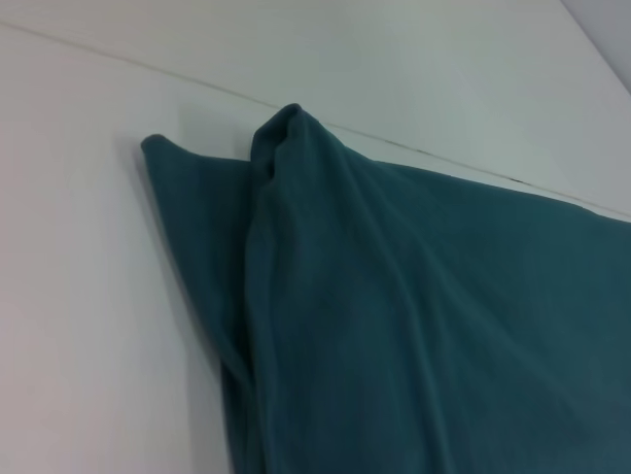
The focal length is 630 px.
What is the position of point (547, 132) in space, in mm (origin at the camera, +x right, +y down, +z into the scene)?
(236, -107, 646)

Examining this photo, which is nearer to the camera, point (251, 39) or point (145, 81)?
point (145, 81)

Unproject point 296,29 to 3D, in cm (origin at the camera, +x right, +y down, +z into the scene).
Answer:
(-1.4, -15.5, 47.2)

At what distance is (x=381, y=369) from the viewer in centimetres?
27.8

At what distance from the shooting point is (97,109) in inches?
11.96

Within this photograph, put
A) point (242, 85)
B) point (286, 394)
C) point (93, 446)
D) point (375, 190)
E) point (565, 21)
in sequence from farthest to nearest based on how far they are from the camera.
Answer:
point (565, 21)
point (242, 85)
point (375, 190)
point (286, 394)
point (93, 446)

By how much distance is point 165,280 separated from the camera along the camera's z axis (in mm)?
265

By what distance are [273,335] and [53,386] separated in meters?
0.08

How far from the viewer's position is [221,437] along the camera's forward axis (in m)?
0.24

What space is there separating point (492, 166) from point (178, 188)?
31.1cm

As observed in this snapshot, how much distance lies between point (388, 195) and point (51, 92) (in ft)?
0.65

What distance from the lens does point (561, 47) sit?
894 mm

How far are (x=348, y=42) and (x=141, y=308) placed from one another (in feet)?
1.09

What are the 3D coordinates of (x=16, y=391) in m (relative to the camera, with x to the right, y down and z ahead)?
(-0.097, 0.050, 0.205)

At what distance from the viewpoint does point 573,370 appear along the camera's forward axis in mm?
396

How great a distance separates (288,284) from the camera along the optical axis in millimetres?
274

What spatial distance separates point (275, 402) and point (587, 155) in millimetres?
554

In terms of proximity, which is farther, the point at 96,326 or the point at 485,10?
the point at 485,10

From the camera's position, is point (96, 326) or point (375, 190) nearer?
point (96, 326)

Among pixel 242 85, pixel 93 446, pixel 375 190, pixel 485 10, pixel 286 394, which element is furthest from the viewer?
pixel 485 10

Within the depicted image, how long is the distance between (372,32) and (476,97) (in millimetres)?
121

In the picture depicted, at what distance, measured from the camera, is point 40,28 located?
12.46 inches

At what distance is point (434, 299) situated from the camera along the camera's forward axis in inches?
13.75
